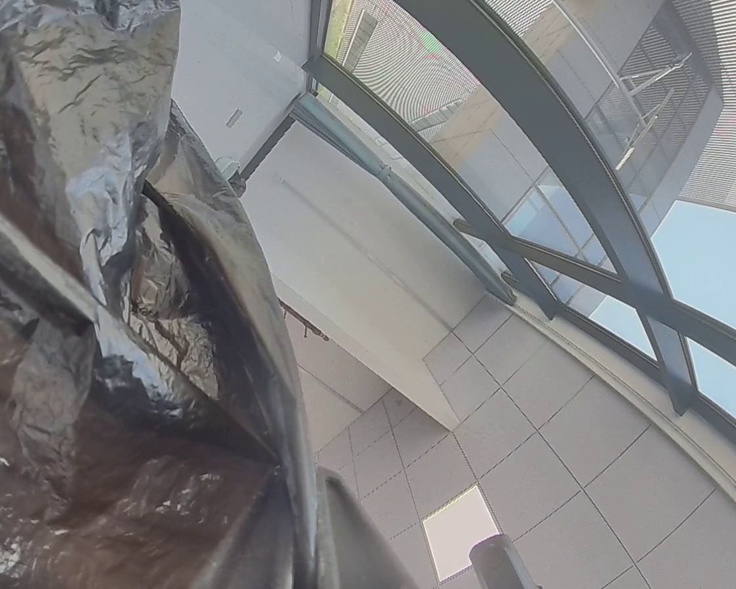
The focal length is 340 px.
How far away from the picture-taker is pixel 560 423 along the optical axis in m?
2.49

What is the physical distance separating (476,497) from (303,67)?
3.45 metres

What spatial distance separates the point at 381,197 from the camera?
3327 millimetres

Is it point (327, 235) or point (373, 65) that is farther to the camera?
point (327, 235)

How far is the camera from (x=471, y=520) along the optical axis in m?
2.45

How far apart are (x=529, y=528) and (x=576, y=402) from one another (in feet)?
3.29

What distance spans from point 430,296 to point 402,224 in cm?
89.4

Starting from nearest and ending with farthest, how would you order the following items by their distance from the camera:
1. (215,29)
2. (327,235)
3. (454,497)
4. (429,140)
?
1. (215,29)
2. (429,140)
3. (454,497)
4. (327,235)

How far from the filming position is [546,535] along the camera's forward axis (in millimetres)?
1957

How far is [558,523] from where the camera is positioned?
6.430ft

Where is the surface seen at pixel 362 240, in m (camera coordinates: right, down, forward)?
(-0.049, -0.537, 3.451)

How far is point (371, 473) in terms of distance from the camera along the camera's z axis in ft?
11.78

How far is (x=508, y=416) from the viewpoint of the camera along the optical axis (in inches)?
114.48

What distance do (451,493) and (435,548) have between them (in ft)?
1.59

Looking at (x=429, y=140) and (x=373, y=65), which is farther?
(x=429, y=140)

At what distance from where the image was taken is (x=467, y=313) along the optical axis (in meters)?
4.11

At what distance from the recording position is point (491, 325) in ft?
12.56

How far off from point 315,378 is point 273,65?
3.27 m

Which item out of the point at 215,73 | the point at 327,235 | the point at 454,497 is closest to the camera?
the point at 215,73

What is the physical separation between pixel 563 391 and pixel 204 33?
3.21 m

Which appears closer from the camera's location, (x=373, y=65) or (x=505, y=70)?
(x=505, y=70)

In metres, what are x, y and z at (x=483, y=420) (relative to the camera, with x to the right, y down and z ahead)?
(1.101, 1.148, 3.092)

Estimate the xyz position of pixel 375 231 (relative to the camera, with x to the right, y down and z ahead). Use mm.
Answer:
(84, -627, 3444)
